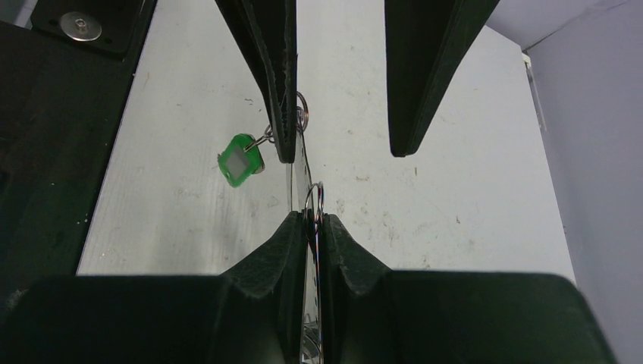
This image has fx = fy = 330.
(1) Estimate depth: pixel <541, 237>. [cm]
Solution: 54.4 cm.
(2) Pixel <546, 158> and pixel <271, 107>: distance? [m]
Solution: 0.718 m.
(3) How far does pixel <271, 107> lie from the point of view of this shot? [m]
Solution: 0.107 m.
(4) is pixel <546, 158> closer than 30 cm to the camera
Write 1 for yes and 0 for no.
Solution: 0
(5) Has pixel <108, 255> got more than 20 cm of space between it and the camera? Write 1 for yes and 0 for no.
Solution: 1
